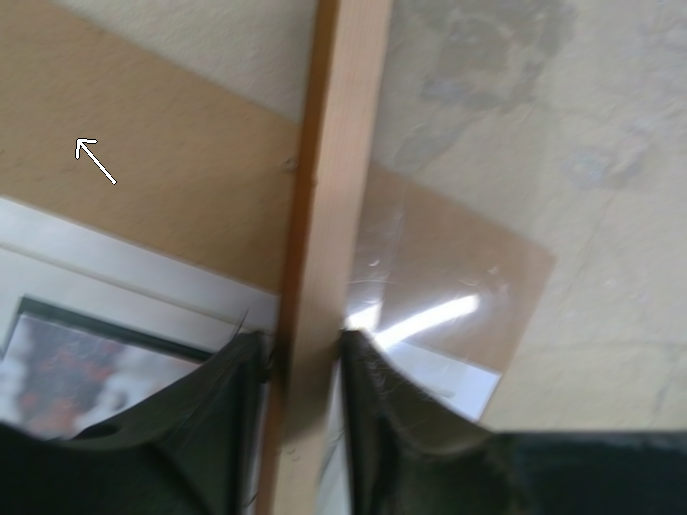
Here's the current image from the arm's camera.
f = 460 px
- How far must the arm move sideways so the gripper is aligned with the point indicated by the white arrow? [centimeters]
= left by 5.9
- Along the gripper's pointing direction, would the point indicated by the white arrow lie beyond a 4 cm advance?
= No.
